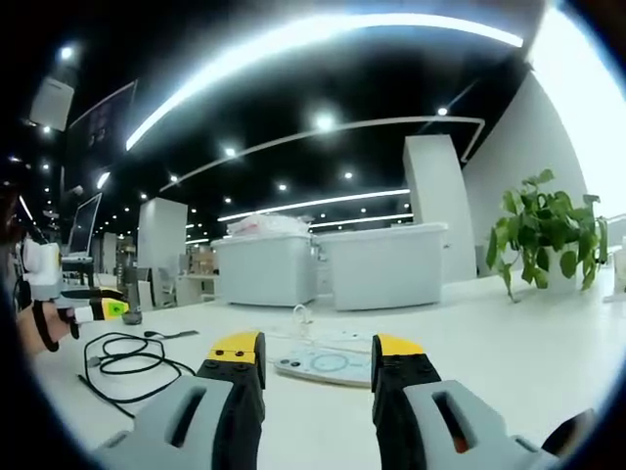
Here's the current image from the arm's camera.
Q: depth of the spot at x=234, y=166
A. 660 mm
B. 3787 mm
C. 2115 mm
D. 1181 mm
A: B.
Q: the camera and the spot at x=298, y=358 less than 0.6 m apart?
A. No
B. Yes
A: B.
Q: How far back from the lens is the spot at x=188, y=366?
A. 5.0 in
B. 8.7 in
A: B.
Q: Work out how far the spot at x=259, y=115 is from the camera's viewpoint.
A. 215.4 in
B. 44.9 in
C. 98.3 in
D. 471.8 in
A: C.
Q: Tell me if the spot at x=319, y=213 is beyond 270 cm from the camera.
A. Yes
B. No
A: A.
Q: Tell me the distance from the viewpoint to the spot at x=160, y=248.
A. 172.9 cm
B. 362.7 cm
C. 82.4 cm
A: B.
